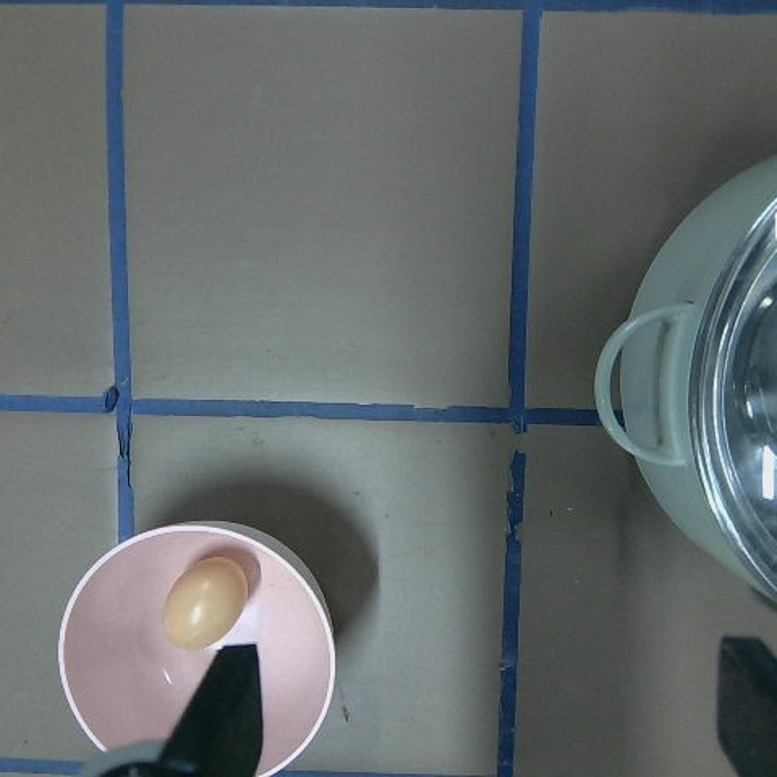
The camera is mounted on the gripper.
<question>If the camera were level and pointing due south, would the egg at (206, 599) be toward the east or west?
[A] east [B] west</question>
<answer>A</answer>
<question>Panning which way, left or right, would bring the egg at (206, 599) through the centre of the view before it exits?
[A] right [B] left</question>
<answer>B</answer>
